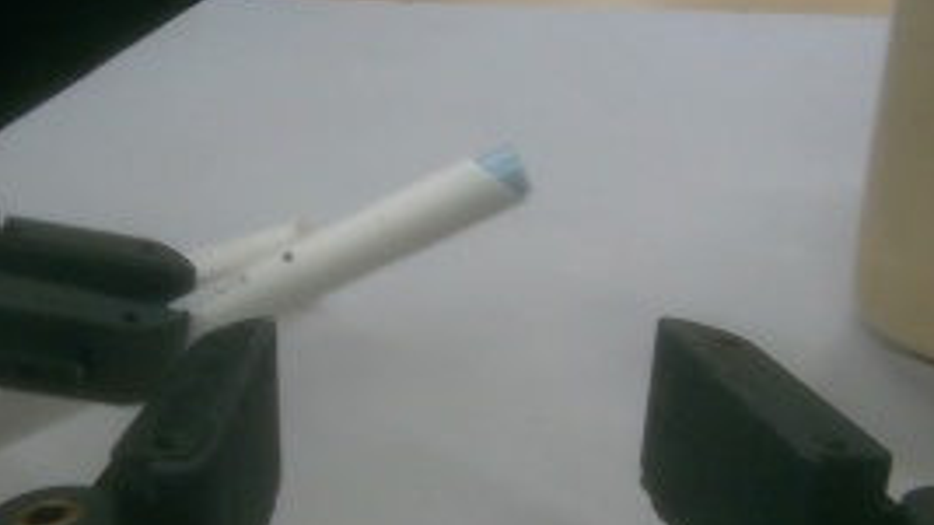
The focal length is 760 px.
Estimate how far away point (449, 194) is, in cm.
14.7
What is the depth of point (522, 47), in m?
0.374
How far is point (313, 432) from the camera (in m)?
0.227
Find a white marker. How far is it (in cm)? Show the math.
Position in the image: (477, 187)
Edges: (340, 222), (364, 272)
Size in the image = sqrt((364 - 340)**2 + (272 - 222)**2) = 55 px
True size ~ 1.1 cm
Distance from the camera = focal length * true size / size in the image = 760 * 1.1 / 55 = 15.2 cm
